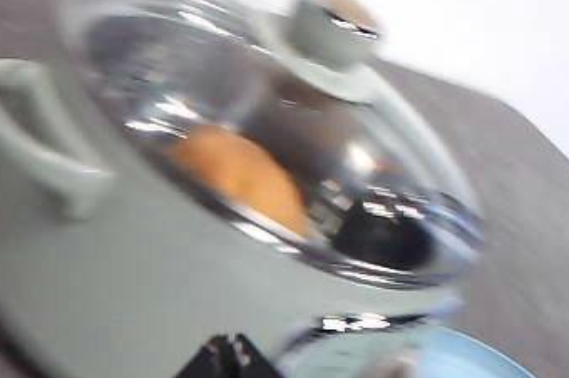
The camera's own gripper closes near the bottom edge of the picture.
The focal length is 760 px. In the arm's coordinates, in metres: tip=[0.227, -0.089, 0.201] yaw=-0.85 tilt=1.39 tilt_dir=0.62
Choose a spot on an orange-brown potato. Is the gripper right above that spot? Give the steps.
Orange-brown potato: pixel (241, 174)
Going straight down, the gripper lands: below the picture
Gap right in the picture ≈ 0.050 m
Gap up in the picture ≈ 0.225 m
Picture right, in the arm's axes = (cos(yaw), sin(yaw)) = (cos(-0.85), sin(-0.85)) = (0.660, -0.751)
Picture up, in the arm's axes = (-sin(yaw), cos(yaw)) = (0.751, 0.660)
Move = gap right × picture right + gap up × picture up = 0.050 × (0.660, -0.751) + 0.225 × (0.751, 0.660) = (0.202, 0.111) m
Goal = tip + move = (0.227, -0.089) + (0.202, 0.111) = (0.429, 0.022) m
Distance to move = √(0.202² + 0.111²) = 0.230 m
Lined up (within 0.02 m)? 0.230 ≥ 0.02, so no
